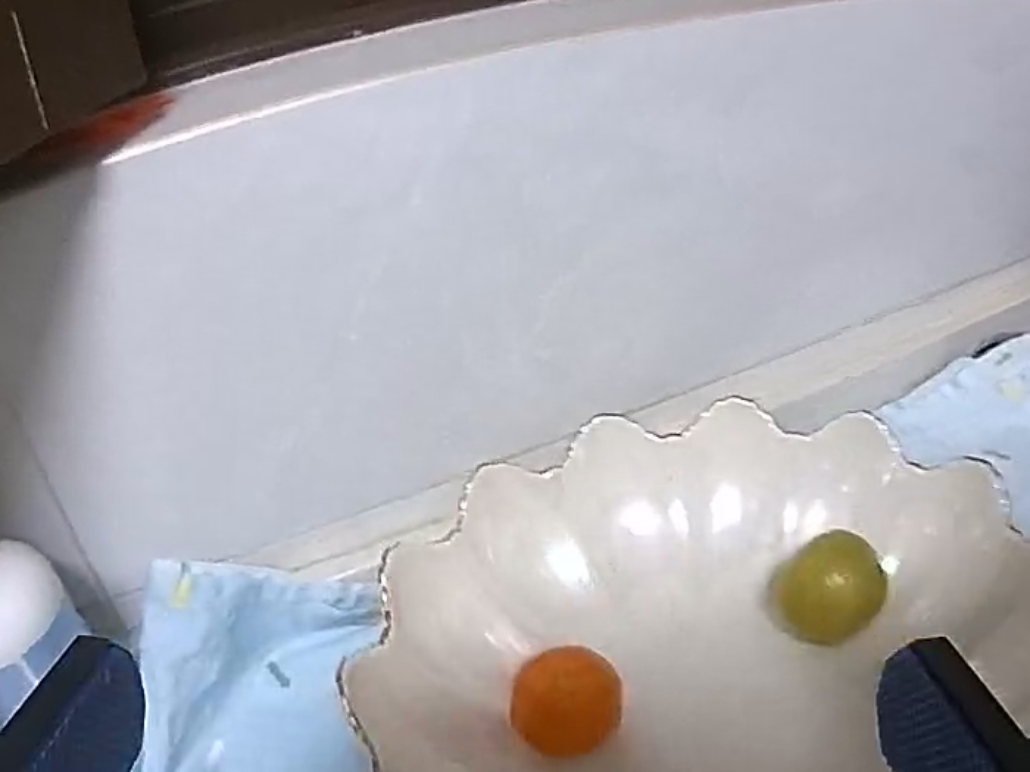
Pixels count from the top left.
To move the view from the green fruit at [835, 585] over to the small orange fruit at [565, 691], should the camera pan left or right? left
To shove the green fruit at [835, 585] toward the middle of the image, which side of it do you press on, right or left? right
